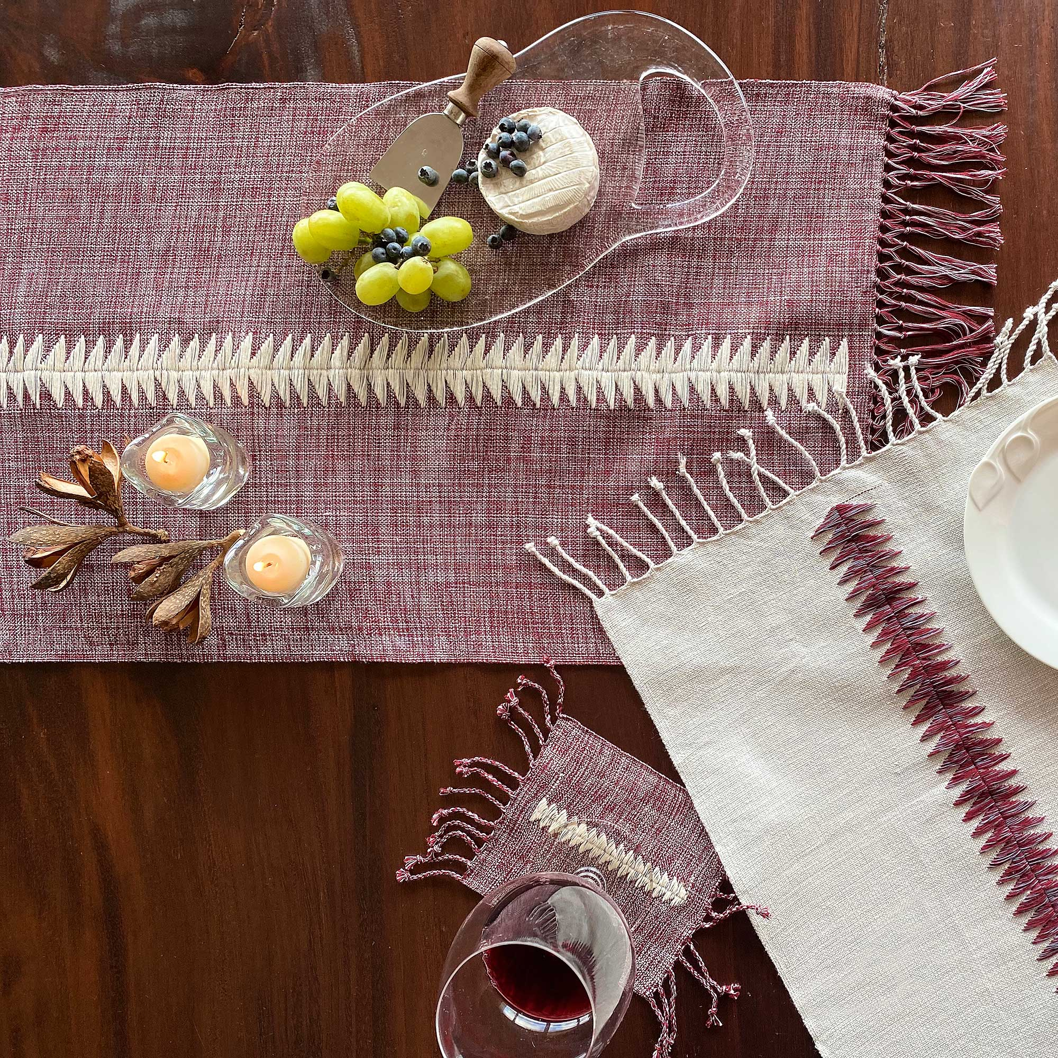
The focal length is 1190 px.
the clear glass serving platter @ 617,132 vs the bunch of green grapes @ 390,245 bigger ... the clear glass serving platter
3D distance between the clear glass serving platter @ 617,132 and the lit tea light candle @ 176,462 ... 34.2 cm
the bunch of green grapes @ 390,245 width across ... 7.1 cm
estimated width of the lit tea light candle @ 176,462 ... 3.8 cm
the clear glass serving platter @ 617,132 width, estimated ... 13.8 cm
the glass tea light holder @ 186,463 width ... 7.9 cm
